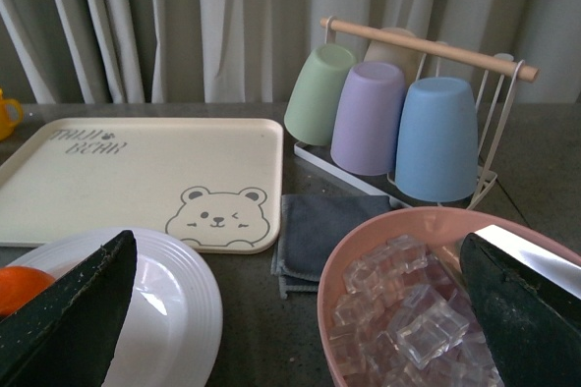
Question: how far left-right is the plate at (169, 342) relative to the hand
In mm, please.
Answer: 86 to the left

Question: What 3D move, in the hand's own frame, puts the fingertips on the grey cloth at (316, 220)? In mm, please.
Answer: 44 to the right, 199 down, 252 forward

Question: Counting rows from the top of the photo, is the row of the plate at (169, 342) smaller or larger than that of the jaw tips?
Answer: larger

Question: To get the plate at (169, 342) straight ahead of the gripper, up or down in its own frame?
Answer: down

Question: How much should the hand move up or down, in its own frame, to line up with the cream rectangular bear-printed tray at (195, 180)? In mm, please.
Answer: 210 down

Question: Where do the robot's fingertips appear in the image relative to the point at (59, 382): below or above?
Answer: above

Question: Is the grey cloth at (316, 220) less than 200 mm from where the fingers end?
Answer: no

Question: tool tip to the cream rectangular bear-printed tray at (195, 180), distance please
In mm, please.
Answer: 415

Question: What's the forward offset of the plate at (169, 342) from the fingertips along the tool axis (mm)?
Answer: 119

